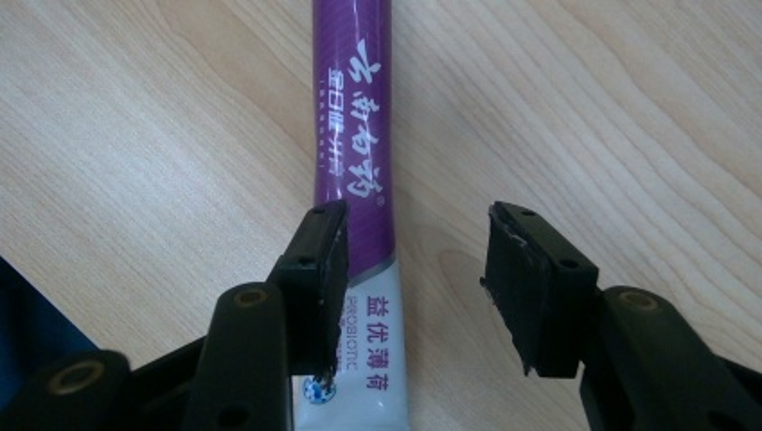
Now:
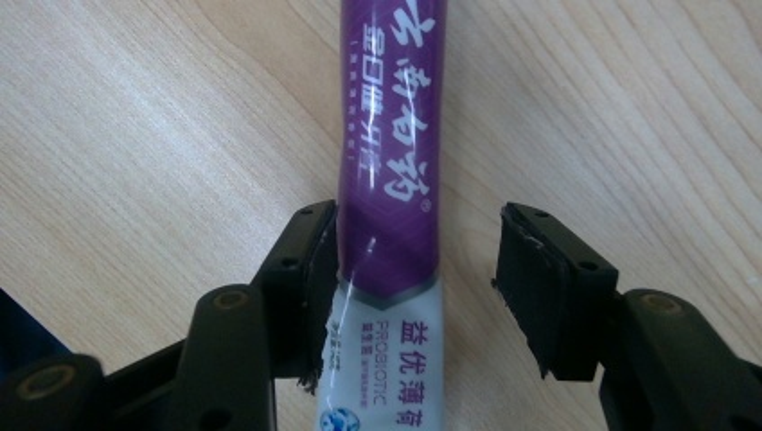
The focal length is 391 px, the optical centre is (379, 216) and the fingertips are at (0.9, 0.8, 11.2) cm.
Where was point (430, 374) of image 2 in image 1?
[392, 342]
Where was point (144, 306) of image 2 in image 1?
[155, 299]
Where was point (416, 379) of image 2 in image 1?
[381, 347]
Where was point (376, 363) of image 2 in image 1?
[348, 334]
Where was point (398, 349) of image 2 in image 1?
[365, 321]
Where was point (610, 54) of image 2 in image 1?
[522, 86]
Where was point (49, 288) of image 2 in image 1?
[75, 285]
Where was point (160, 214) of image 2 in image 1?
[171, 221]
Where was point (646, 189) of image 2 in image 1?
[560, 189]
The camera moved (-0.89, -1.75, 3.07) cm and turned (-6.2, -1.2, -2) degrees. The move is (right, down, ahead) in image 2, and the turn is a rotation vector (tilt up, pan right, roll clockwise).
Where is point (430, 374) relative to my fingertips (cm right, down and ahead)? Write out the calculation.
In image 1: (392, 342)
Lens distortion: small
With the camera's turn undone = (392, 342) rotated by (6.2, 1.2, 2) degrees = (396, 297)
Disparity in y = 297 - 374 = -77 px
Pixels from centre = 297 - 216 = 81 px
Depth = (focal length * move down - pixels from centre * move ahead) / disparity = (391 * (-1.75) - 81 * 3.07) / (-77) = (-684.25 - 248.67) / (-77) = -932.92 / (-77) = 12.1 cm
Right of the camera = (x - centre x) * depth / focal length = (430 - 379) * 12.1 / 391 = 1.6 cm
Down from the camera = (y - centre y) * depth / focal length = (374 - 216) * 12.1 / 391 = 4.9 cm
From the fingertips = (right, down, depth) - fingertips = (1.6, 4.9, 12.1) - (0.9, 0.8, 11.2) = (0.7, 4.1, 0.9) cm
Between the fingers? no
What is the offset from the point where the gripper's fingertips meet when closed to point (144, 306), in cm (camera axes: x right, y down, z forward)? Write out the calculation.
In image 1: (155, 299)
Lens distortion: small
With the camera's turn undone = (155, 299) rotated by (6.2, 1.2, 2) degrees = (167, 247)
Disparity in y = 247 - 306 = -59 px
Pixels from centre = 247 - 216 = 31 px
Depth = (focal length * move down - pixels from centre * move ahead) / disparity = (391 * (-1.75) - 31 * 3.07) / (-59) = (-684.25 - 95.17) / (-59) = -779.42 / (-59) = 13.2 cm
Right of the camera = (x - centre x) * depth / focal length = (144 - 379) * 13.2 / 391 = -7.9 cm
Down from the camera = (y - centre y) * depth / focal length = (306 - 216) * 13.2 / 391 = 3.0 cm
From the fingertips = (right, down, depth) - fingertips = (-7.9, 3.0, 13.2) - (0.9, 0.8, 11.2) = (-8.8, 2.2, 2.0) cm
Between the fingers? no
